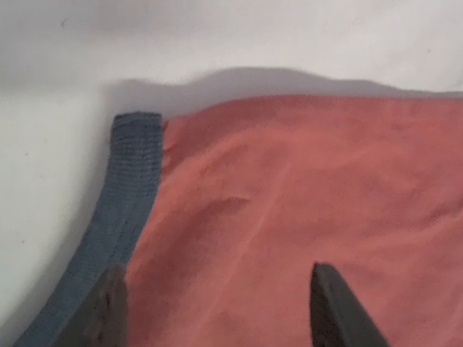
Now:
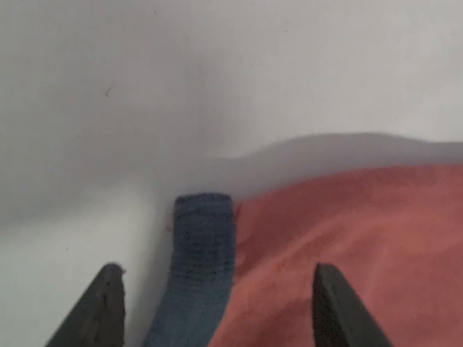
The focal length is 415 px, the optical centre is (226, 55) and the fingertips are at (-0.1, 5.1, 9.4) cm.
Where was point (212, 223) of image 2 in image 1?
[143, 132]
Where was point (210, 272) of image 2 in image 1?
[140, 170]
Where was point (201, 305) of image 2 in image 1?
[133, 197]
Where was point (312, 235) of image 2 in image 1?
[227, 144]
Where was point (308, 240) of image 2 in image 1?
[224, 149]
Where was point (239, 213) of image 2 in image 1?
[167, 126]
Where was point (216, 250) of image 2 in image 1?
[145, 153]
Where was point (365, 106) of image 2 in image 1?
[283, 46]
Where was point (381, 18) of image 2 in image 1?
out of view
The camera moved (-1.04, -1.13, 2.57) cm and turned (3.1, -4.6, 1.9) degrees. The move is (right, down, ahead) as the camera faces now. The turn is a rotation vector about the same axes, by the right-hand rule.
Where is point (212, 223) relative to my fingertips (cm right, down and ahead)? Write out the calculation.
Match in image 1: (143, 132)
Lens distortion: small
With the camera's turn undone = (143, 132) rotated by (-3.1, 4.6, -1.9) degrees = (179, 157)
Disparity in y = 157 - 223 = -66 px
Pixels from centre = 157 - 55 = 102 px
Depth = (focal length · move down - pixels from centre · move ahead) / disparity = (415 · (-1.13) - 102 · 2.57) / (-66) = (-468.95 - 262.14) / (-66) = -731.09 / (-66) = 11.1 cm
Right of the camera ≈ -0.4 cm
Down from the camera ≈ 4.2 cm
From the fingertips = (right, down, depth) - fingertips = (-0.4, 4.2, 11.1) - (-0.1, 5.1, 9.4) = (-0.3, -0.9, 1.7) cm
Would the fingertips close on that exact spot? no
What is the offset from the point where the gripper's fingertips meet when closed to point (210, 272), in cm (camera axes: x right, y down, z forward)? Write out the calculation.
Match in image 1: (140, 170)
Lens distortion: small
With the camera's turn undone = (140, 170) rotated by (-3.1, 4.6, -1.9) degrees = (177, 195)
Disparity in y = 195 - 272 = -77 px
Pixels from centre = 195 - 55 = 140 px
Depth = (focal length · move down - pixels from centre · move ahead) / disparity = (415 · (-1.13) - 140 · 2.57) / (-77) = (-468.95 - 359.8) / (-77) = -828.75 / (-77) = 10.8 cm
Right of the camera ≈ -0.4 cm
Down from the camera ≈ 5.3 cm
From the fingertips = (right, down, depth) - fingertips = (-0.4, 5.3, 10.8) - (-0.1, 5.1, 9.4) = (-0.3, 0.2, 1.4) cm
Would the fingertips close on that exact spot? maybe
